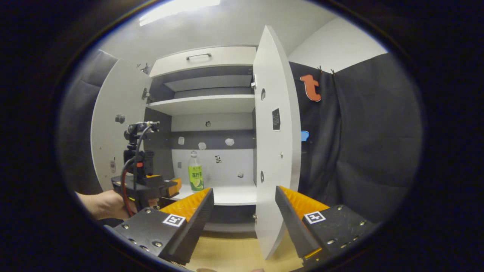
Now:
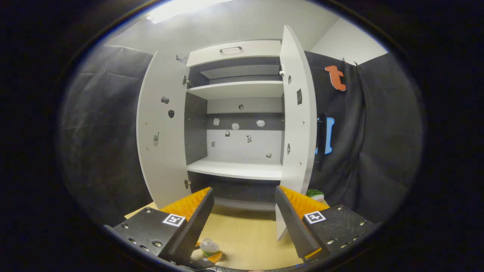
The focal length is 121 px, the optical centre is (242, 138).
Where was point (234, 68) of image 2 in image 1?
[201, 80]
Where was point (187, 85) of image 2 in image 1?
[147, 99]
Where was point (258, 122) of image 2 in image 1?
[226, 141]
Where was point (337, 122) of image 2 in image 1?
[312, 134]
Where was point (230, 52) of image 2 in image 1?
[198, 60]
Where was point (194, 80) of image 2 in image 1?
[156, 93]
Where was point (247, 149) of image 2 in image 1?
[216, 170]
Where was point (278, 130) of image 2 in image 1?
[249, 149]
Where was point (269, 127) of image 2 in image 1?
[239, 146]
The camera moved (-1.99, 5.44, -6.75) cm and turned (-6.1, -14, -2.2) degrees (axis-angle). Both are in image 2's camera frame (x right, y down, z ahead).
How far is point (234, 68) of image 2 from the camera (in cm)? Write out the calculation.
In image 1: (201, 80)
Lens distortion: too large to triangulate
Estimated depth ≈ 60.2 cm
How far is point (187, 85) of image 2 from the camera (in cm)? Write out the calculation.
In image 1: (147, 99)
Lens distortion: too large to triangulate
Estimated depth ≈ 52.2 cm
